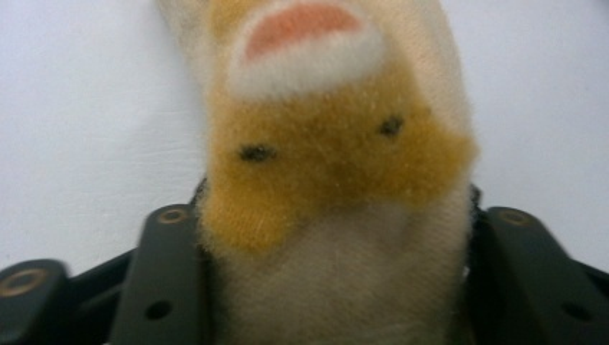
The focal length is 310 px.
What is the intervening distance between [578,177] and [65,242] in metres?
0.183

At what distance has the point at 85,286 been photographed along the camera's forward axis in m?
0.063

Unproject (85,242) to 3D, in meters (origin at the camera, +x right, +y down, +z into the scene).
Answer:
(-0.076, 0.024, 0.107)

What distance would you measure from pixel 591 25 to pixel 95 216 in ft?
0.663

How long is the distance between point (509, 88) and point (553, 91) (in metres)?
0.017

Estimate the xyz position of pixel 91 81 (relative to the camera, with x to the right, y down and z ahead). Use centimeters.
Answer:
(-8.2, -3.5, 11.9)

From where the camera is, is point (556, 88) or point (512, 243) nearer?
point (512, 243)

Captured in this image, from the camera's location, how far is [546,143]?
0.374 feet

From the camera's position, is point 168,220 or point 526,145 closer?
point 168,220

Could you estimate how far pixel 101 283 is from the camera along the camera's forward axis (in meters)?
0.065

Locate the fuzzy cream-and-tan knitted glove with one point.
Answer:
(338,178)

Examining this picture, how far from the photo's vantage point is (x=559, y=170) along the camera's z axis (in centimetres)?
11.2

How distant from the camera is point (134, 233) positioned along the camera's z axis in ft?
0.354

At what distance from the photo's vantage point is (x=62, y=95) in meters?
0.117

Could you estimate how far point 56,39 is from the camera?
122mm

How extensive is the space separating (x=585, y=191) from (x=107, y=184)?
172mm

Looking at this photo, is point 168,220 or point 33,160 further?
point 33,160

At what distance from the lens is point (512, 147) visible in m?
0.113
